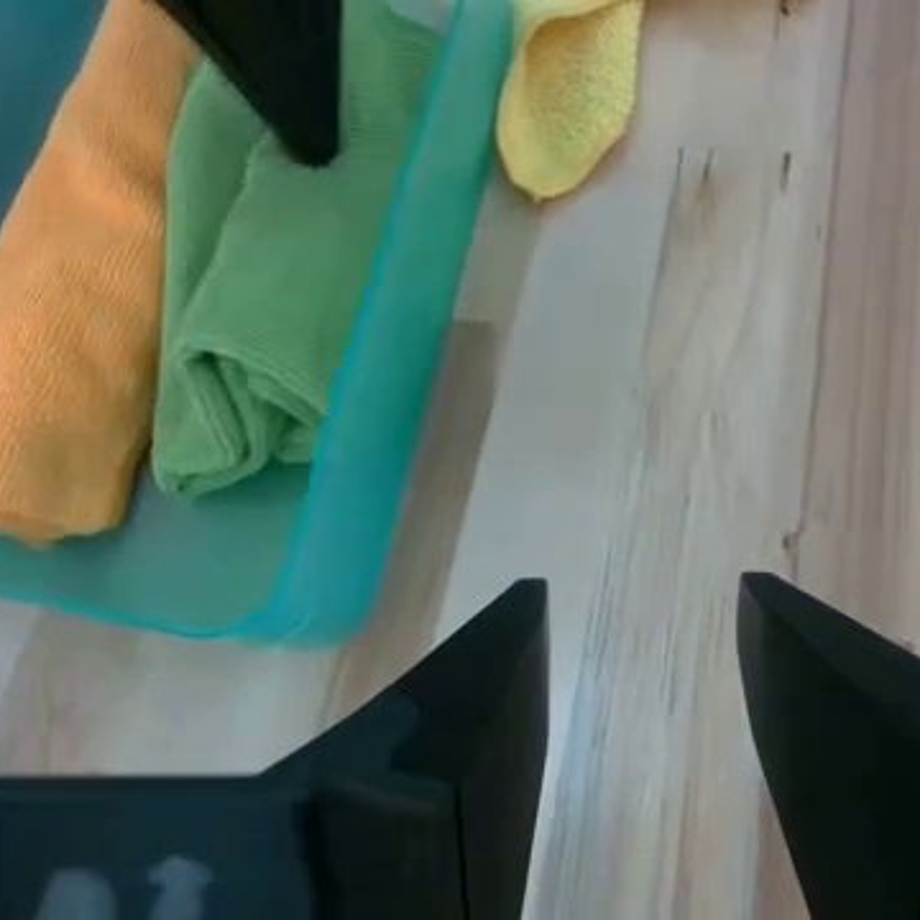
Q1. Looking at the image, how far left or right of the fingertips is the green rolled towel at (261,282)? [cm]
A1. For the green rolled towel at (261,282): 9.3 cm to the left.

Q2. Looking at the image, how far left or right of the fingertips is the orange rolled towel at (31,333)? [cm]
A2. For the orange rolled towel at (31,333): 17.2 cm to the left.

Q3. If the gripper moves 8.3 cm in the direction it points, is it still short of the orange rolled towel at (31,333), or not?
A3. yes

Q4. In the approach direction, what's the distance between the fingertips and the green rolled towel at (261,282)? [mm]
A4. Roughly 134 mm.

